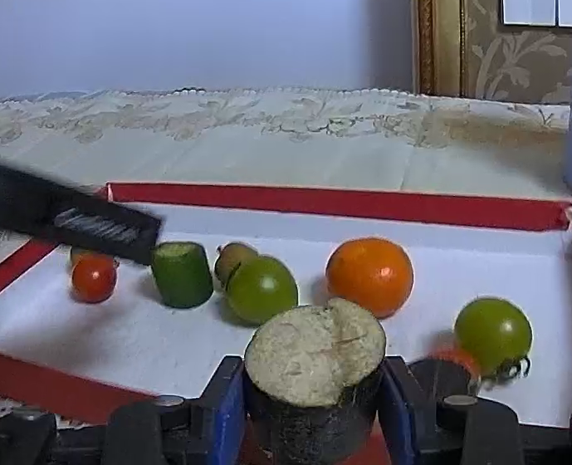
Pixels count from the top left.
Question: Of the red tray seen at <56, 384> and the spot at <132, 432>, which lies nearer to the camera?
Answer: The spot at <132, 432>.

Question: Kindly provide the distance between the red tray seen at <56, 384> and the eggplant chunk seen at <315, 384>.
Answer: Approximately 163 mm.

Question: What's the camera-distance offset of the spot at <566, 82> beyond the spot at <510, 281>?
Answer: Approximately 553 mm.

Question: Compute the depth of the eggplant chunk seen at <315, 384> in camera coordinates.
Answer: Approximately 122 mm.

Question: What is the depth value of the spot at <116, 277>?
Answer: Approximately 367 mm.

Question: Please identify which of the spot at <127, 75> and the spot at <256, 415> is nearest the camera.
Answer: The spot at <256, 415>.

